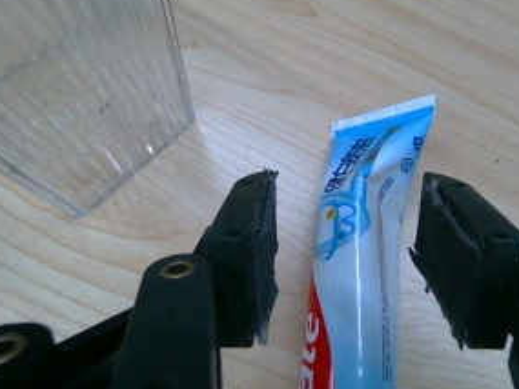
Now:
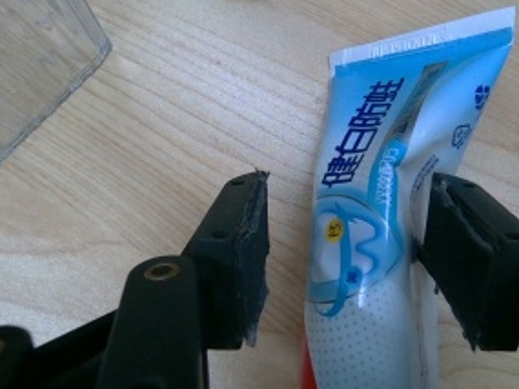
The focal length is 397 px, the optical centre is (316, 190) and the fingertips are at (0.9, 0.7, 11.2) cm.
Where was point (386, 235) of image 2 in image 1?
[359, 211]
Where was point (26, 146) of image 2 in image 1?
[139, 174]
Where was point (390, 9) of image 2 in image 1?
[370, 98]
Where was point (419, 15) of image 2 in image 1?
[389, 102]
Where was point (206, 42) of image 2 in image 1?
[254, 116]
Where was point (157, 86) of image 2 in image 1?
[221, 141]
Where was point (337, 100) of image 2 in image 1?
[335, 149]
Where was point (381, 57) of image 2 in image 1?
[362, 124]
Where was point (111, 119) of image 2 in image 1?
[192, 160]
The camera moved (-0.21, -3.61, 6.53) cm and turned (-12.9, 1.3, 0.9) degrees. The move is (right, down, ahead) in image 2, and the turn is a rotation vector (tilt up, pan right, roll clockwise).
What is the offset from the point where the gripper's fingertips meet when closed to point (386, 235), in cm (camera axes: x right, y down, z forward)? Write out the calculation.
Same point in image 1: (359, 211)
Lens distortion: small
Without the rotation = (359, 211) rotated by (12.9, -1.3, -0.9) degrees = (350, 120)
Parallax in y = 120 - 235 = -115 px
Pixels from centre = 120 - 190 = -70 px
Depth = (focal length · move down - pixels from centre · move ahead) / parallax = (397 · (-3.61) - (-70) · 6.53) / (-115) = (-1433.17 - (-457.1)) / (-115) = -976.07 / (-115) = 8.5 cm
Right of the camera = (x - centre x) · depth / focal length = (386 - 316) · 8.5 / 397 = 1.5 cm
Down from the camera = (y - centre y) · depth / focal length = (235 - 190) · 8.5 / 397 = 1.0 cm
Offset = (right, down, depth) - fingertips = (1.5, 1.0, 8.5) - (0.9, 0.7, 11.2) = (0.6, 0.3, -2.7) cm
Between the fingers? maybe
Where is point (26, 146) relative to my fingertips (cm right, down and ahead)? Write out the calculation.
Same point in image 1: (139, 174)
Lens distortion: small
Without the rotation = (139, 174) rotated by (12.9, -1.3, -0.9) degrees = (121, 84)
Parallax in x = 121 - 26 = 95 px
Pixels from centre = 121 - 316 = -195 px
Depth = (focal length · move right - pixels from centre · move ahead) / parallax = (397 · (-0.21) - (-195) · 6.53) / 95 = (-83.37 - (-1273.35)) / 95 = 1189.98 / 95 = 12.5 cm
Right of the camera = (x - centre x) · depth / focal length = (26 - 316) · 12.5 / 397 = -9.1 cm
Down from the camera = (y - centre y) · depth / focal length = (146 - 190) · 12.5 / 397 = -1.4 cm
Offset = (right, down, depth) - fingertips = (-9.1, -1.4, 12.5) - (0.9, 0.7, 11.2) = (-10.0, -2.1, 1.3) cm
Between the fingers? no
